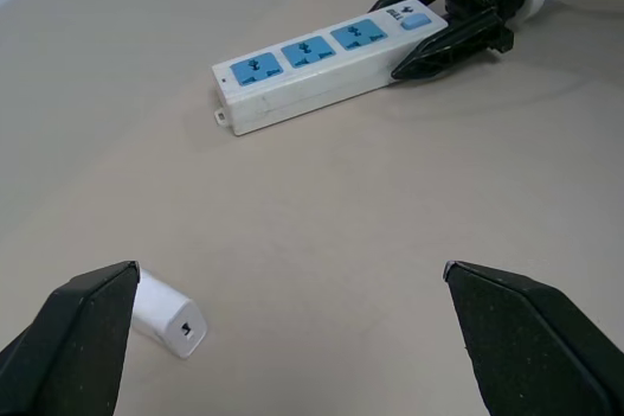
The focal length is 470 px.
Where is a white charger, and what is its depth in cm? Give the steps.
Location: (166, 314)
Opposite edges: (151, 337), (179, 293)
Size in the image = sqrt((179 - 151)^2 + (337 - 293)^2) = 52 px
Actual size: about 2.7 cm
Depth = focal length * actual size / size in the image = 470 * 2.7 / 52 = 24.4 cm
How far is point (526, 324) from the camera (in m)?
0.07
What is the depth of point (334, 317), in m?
0.24
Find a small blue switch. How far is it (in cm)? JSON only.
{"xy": [416, 20], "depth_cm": 33.2}
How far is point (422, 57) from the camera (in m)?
0.32
